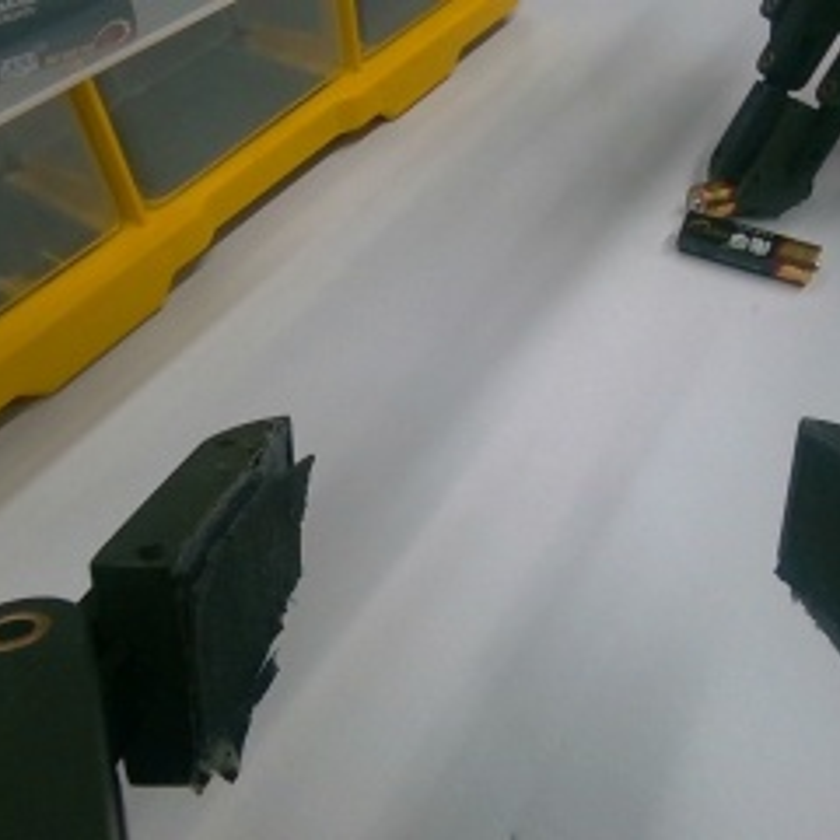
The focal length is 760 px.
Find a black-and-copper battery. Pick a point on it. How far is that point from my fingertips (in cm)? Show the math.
Where the fingertips would meet: pixel (545, 463), depth ≈ 11.2 cm
Black-and-copper battery: pixel (715, 236), depth ≈ 27.3 cm
Ahead = object depth - fingertip depth = 27.3 - 11.2 = 16.1 cm
Right of the fingertips ≈ 7.7 cm
Down from the fingertips ≈ -7.2 cm
Distance = √(ahead² + right² + down²) = √(16.1² + 7.7² + (-7.2)²) = 19.2 cm
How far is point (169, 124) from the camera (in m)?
0.249
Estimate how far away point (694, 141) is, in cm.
33.2
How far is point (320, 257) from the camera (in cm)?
28.4
